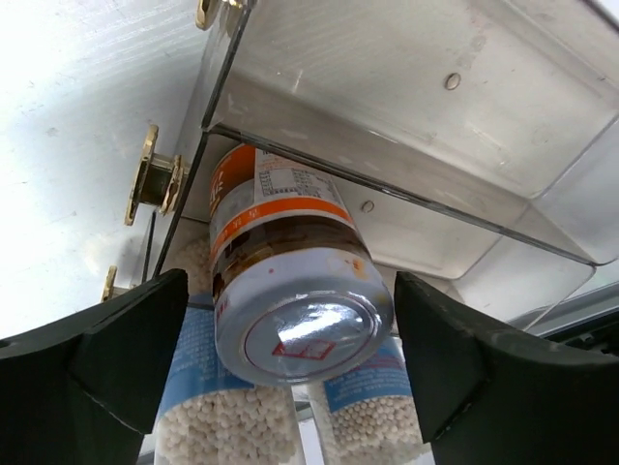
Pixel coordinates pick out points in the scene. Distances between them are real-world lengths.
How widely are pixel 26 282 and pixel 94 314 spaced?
15.2 centimetres

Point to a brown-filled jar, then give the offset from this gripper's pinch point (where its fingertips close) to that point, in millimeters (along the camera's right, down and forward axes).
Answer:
(285,262), offset (0, -9, -36)

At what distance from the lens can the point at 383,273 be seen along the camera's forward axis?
0.26 metres

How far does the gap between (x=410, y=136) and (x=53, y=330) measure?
177 mm

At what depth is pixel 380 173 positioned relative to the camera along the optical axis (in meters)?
0.15

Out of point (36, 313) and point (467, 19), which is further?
point (36, 313)

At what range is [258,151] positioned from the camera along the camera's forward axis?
0.542ft

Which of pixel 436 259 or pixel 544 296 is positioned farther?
pixel 544 296

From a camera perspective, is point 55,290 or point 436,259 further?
point 436,259

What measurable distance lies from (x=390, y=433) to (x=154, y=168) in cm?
15.4

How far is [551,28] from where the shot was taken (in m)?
0.18

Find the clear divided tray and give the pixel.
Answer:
(406,107)

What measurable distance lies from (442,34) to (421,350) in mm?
139

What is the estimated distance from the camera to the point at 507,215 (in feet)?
0.69

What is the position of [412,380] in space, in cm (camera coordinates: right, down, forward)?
(3.6, 4.8, 12.5)

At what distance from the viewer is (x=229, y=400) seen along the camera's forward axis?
14.6 centimetres

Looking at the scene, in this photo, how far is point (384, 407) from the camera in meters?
0.18

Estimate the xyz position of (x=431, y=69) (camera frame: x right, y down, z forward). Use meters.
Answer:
(0.061, -0.079, 0.178)

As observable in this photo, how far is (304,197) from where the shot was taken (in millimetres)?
138
